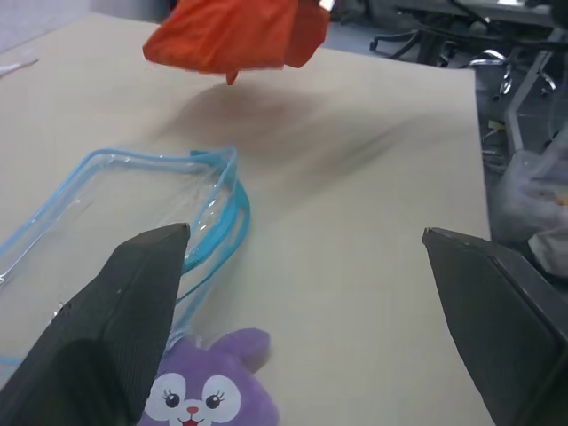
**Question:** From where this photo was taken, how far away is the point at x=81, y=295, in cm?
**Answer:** The depth is 6.3 centimetres.

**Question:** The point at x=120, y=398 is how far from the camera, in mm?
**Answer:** Close to 63 millimetres.

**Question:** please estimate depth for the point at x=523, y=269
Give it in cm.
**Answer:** Its depth is about 7.0 centimetres.

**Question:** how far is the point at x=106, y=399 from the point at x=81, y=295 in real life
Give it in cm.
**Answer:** About 1.9 centimetres apart.

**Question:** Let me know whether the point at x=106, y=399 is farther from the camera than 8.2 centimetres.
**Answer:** No.

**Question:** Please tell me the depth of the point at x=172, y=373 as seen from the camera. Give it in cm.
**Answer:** Roughly 21.4 centimetres from the viewpoint.

